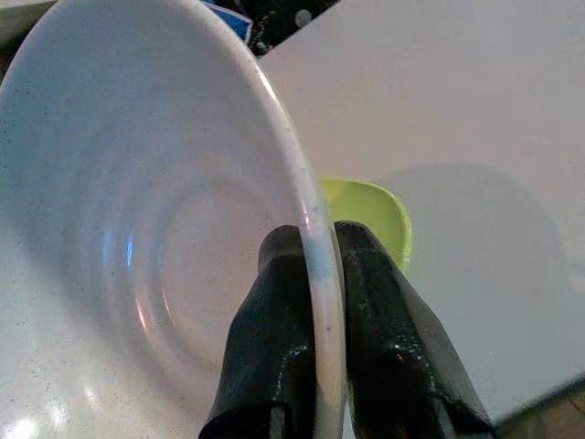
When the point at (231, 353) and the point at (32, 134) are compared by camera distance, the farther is the point at (32, 134).
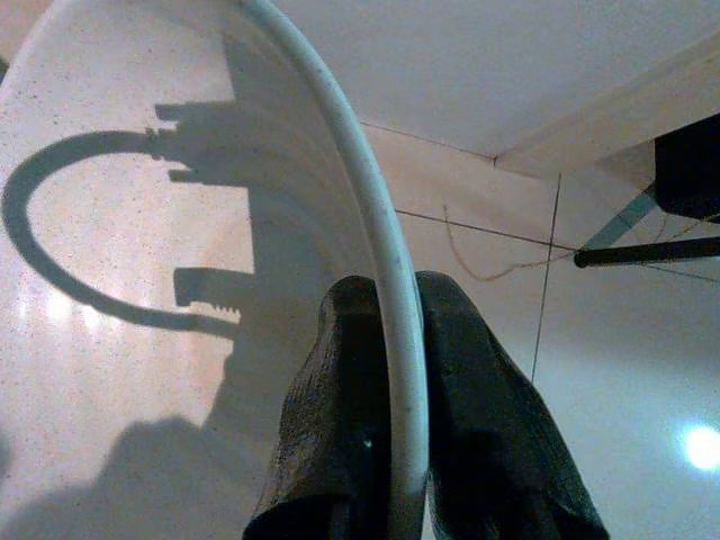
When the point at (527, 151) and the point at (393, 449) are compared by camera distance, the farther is the point at (527, 151).
